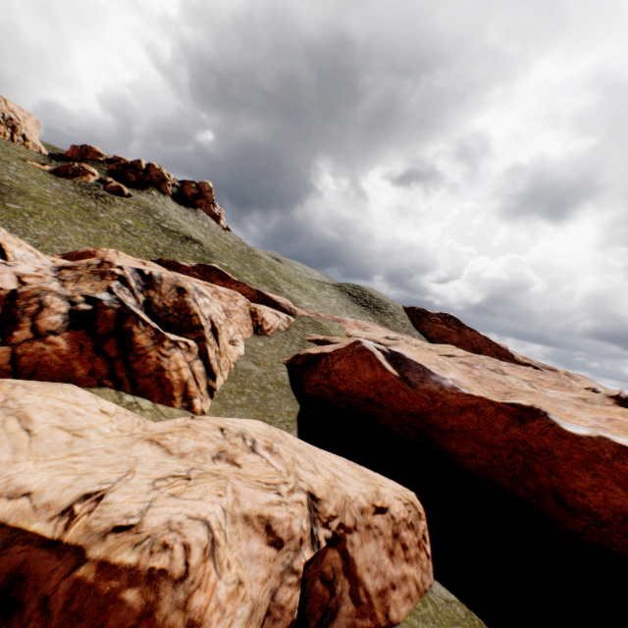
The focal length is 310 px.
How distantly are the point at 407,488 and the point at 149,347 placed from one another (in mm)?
15132

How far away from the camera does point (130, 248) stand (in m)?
38.1

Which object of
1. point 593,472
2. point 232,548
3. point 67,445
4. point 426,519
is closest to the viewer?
point 232,548

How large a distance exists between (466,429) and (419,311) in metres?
49.8

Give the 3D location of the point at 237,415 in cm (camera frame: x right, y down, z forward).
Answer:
(-448, 599, 1852)

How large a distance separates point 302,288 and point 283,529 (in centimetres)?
4802

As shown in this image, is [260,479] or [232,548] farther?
[260,479]

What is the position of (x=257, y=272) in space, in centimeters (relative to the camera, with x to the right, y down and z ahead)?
(-938, -694, 5222)

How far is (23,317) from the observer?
13.0 metres

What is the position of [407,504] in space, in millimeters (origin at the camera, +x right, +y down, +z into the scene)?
(4297, 8752, 14398)

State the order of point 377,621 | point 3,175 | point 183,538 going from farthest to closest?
point 3,175, point 377,621, point 183,538

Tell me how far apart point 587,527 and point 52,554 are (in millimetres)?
25389

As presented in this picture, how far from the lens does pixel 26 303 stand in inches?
524

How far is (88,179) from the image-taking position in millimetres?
51750

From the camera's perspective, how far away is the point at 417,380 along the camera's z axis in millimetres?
21047

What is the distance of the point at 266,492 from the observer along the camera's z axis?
10266mm

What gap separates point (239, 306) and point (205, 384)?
41.8 ft

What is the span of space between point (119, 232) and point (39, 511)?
4140cm

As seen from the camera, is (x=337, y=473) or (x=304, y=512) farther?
(x=337, y=473)

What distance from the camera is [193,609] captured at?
6746 mm

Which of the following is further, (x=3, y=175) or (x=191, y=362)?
(x=3, y=175)

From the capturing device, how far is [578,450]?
17.1 meters

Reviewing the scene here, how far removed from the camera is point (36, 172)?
154 feet
